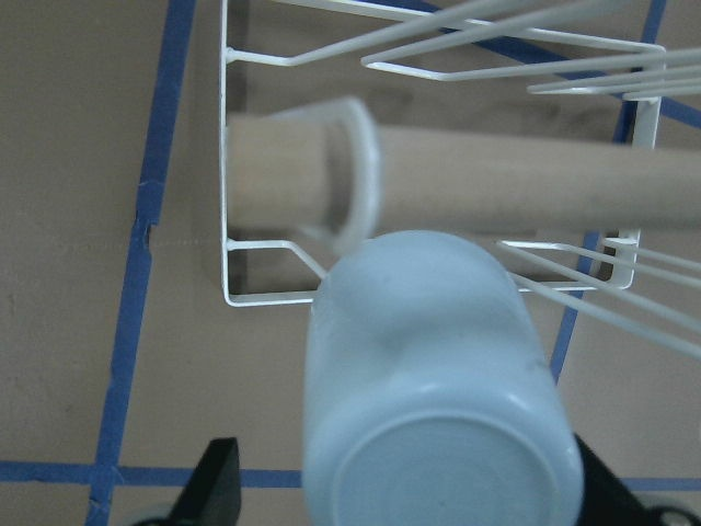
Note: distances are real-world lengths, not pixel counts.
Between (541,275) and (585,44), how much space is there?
0.12 m

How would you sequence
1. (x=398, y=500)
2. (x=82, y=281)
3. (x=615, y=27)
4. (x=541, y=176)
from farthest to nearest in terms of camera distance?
(x=615, y=27)
(x=82, y=281)
(x=398, y=500)
(x=541, y=176)

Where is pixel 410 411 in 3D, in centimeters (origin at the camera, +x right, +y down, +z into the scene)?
(1.1, 2.7, 9.2)

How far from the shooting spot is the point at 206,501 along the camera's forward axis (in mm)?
115

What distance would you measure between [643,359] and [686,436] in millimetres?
81

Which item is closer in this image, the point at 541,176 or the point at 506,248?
the point at 541,176

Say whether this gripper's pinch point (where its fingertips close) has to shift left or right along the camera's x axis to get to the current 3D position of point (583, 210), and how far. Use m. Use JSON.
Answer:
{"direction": "right", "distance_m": 0.020}

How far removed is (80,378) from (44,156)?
0.10 metres

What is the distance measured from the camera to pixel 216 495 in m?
0.12

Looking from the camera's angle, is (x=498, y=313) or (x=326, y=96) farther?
(x=326, y=96)

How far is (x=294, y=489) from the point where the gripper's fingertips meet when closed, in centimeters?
13.1

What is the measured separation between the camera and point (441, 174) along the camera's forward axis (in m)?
0.06

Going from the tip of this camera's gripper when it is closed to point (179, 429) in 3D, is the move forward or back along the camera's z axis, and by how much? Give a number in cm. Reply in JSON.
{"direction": "forward", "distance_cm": 8.2}

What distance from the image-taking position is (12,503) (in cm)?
22.7

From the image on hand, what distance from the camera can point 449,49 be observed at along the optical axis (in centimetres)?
23.9

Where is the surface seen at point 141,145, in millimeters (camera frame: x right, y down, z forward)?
(-86, -49, 209)

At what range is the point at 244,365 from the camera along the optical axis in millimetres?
244

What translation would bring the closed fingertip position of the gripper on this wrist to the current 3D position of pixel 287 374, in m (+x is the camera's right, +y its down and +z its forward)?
(-0.044, -0.003, 0.092)

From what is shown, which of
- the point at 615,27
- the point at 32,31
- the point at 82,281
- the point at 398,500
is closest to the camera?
the point at 398,500

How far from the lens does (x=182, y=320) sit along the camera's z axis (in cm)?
23.0

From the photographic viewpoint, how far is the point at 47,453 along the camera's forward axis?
226 mm

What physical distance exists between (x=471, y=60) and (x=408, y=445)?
0.20 metres

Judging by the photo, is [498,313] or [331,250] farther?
[331,250]

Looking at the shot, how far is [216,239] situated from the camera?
0.23m

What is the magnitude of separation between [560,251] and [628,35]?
11.8 centimetres

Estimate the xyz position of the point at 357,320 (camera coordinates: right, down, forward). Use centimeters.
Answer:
(0.1, 1.3, 11.5)

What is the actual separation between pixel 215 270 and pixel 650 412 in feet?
0.97
